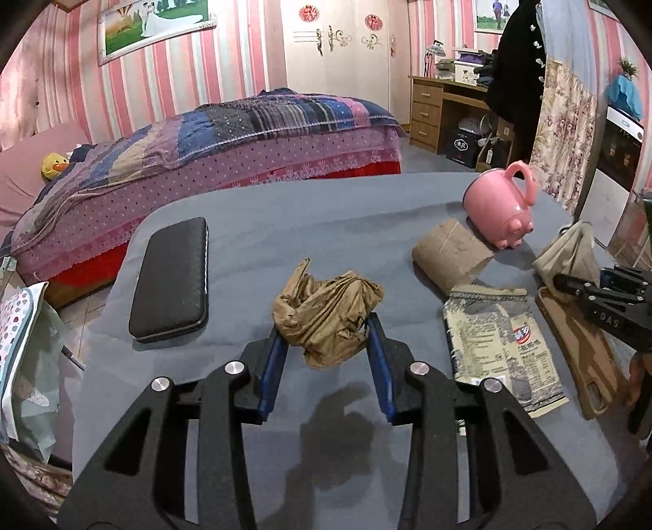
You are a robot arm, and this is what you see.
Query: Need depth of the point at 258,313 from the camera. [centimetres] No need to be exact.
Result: 19 cm
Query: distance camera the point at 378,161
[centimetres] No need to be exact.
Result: 117 cm
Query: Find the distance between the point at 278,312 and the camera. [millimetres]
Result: 106 mm
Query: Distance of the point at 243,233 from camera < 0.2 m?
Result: No
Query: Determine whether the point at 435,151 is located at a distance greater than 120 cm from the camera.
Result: Yes
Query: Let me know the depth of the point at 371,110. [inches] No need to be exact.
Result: 41 in
